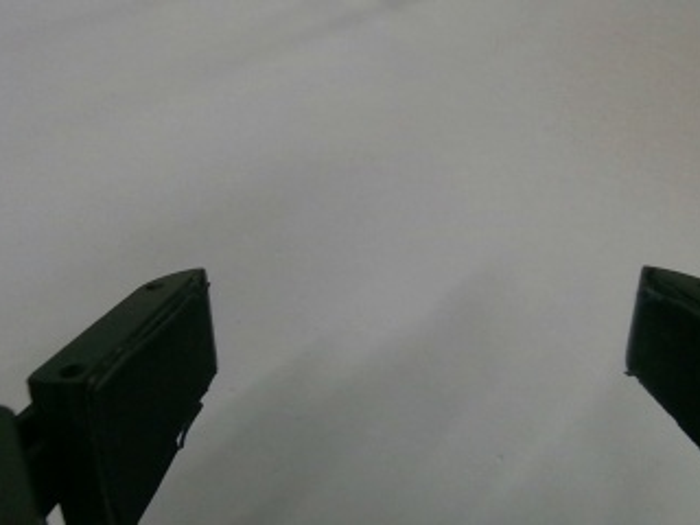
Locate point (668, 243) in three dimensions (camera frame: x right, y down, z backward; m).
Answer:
(0.114, -0.007, -0.163)

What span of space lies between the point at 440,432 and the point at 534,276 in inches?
2.42

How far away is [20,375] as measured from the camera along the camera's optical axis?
13.0cm

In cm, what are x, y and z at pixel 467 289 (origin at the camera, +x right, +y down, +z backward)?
(3.7, 0.9, -15.0)

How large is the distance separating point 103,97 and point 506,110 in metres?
0.16

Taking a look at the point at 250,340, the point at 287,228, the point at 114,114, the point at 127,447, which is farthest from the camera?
the point at 114,114

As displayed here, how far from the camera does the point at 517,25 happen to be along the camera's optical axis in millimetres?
235

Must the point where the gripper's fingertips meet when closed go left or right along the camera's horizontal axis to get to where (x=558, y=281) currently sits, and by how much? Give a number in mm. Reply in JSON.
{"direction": "right", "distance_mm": 54}

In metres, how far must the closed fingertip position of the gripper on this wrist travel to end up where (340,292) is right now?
0.04

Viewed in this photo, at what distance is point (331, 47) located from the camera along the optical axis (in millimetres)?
217

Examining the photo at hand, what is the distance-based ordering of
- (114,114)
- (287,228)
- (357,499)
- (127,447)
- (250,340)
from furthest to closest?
(114,114) > (287,228) > (250,340) > (357,499) > (127,447)

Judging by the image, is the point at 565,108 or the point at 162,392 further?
the point at 565,108

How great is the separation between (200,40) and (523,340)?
18.6 cm

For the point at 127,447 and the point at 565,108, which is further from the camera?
the point at 565,108

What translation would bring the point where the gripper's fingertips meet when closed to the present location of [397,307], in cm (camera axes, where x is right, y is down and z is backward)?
(0.0, 0.6, -3.3)

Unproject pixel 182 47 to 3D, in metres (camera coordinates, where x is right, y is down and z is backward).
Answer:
(-0.073, -0.094, -0.211)

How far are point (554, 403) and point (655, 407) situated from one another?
0.097 ft

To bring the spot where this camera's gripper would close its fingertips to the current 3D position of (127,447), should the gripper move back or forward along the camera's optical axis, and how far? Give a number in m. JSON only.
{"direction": "back", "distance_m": 0.047}

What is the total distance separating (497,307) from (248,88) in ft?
0.44

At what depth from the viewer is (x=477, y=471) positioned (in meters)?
0.12

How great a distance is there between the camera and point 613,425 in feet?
0.42

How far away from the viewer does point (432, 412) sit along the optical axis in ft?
0.42

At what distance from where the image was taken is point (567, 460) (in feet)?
0.40

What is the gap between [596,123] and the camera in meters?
0.20

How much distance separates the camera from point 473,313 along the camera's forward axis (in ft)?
0.48

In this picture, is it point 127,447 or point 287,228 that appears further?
point 287,228

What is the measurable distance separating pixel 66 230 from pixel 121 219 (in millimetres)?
17
